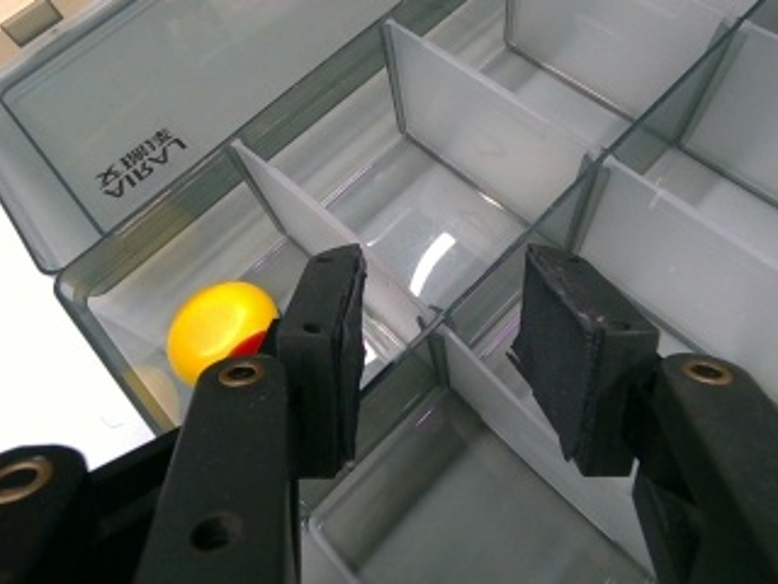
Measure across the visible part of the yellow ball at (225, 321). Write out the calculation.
Physical span ≈ 2.7 cm
Edge pixels: (169, 352), (270, 298)
Span in pixels = √((270 - 169)² + (352 - 298)²) = 115 px
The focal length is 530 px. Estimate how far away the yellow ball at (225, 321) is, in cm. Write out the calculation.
Depth = focal length · physical span / span in pixels = 530 · 2.7 / 115 = 12.4 cm
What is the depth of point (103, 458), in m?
0.136
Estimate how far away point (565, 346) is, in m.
0.072
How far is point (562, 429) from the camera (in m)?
0.073
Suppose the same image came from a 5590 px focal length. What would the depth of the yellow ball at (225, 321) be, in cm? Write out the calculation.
Depth = focal length · physical span / span in pixels = 5590 · 2.7 / 115 = 131.2 cm
